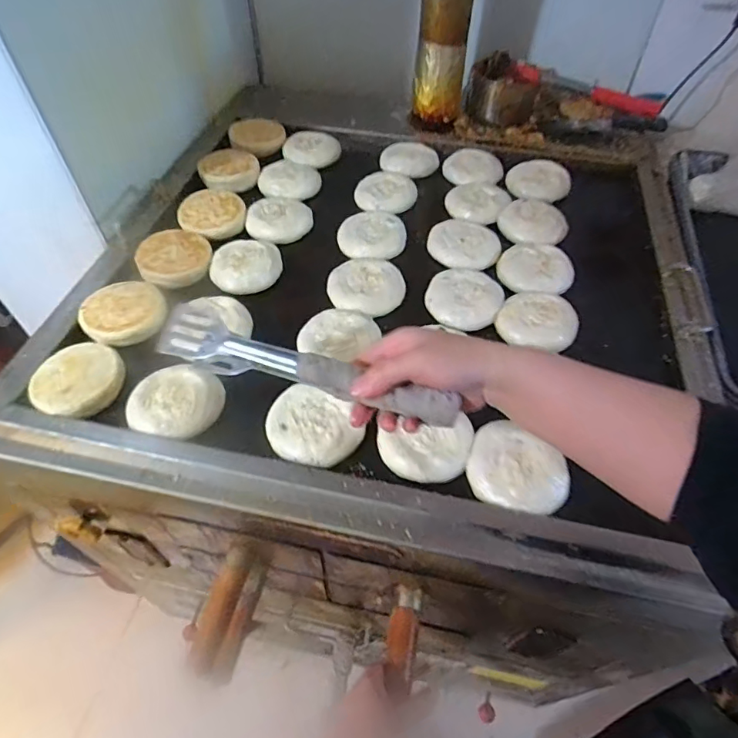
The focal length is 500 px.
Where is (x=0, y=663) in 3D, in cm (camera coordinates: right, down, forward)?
(-101.4, 80.9, 137.9)

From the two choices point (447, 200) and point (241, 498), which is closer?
point (241, 498)

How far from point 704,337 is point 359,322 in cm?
44.2

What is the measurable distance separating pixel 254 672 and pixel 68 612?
2.144 feet

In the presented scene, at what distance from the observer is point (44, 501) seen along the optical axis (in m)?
0.630

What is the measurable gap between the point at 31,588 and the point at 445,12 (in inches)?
70.89

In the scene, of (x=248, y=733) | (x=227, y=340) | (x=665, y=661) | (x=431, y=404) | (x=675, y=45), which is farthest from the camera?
(x=248, y=733)

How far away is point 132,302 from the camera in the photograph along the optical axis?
0.635 meters

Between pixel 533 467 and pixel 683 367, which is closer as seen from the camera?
pixel 533 467

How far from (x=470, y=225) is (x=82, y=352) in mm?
565

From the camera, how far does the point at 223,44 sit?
1009 mm

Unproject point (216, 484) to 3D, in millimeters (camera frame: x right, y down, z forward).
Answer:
(-157, 118, 515)

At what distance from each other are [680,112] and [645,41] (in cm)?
17.0

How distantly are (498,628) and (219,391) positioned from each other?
0.453m

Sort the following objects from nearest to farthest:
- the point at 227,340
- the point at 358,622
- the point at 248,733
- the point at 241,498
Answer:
1. the point at 227,340
2. the point at 241,498
3. the point at 358,622
4. the point at 248,733

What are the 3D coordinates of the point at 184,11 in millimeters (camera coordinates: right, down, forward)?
(-324, -628, 865)

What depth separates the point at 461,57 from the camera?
35.32 inches

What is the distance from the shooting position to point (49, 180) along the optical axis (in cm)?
83.3

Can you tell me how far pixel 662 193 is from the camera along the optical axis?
0.870 m

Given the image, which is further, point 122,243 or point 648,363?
point 122,243

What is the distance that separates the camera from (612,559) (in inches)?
18.34

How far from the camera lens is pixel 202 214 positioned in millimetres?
751

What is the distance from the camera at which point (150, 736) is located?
1.228 m
